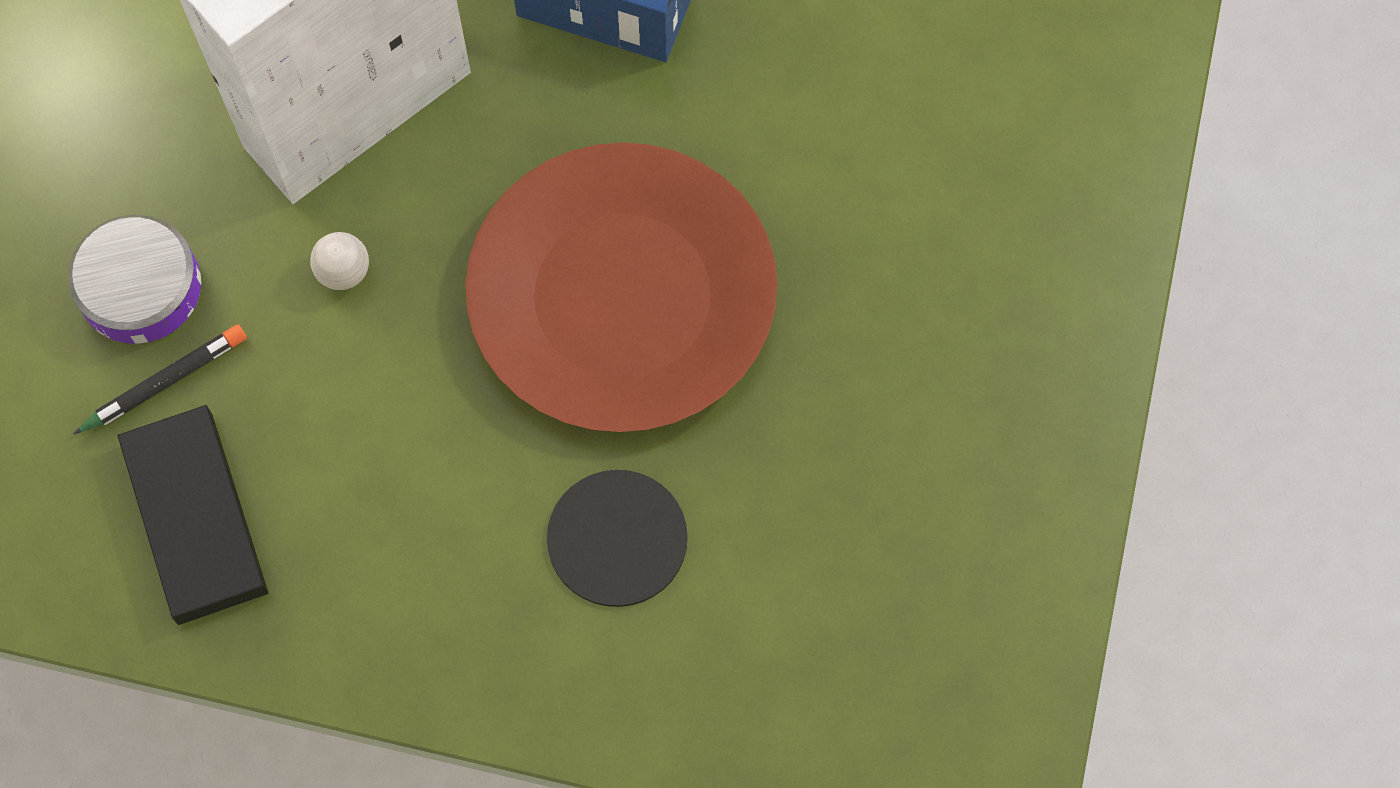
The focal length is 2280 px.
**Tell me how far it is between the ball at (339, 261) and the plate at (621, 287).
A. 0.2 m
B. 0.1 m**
A

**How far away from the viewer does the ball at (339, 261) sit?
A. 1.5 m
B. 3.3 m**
A

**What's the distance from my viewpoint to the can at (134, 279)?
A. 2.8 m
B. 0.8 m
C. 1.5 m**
C

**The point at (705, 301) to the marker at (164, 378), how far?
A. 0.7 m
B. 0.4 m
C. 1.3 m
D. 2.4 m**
B

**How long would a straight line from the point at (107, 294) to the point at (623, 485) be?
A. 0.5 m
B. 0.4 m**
B

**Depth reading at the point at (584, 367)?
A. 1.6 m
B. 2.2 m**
A

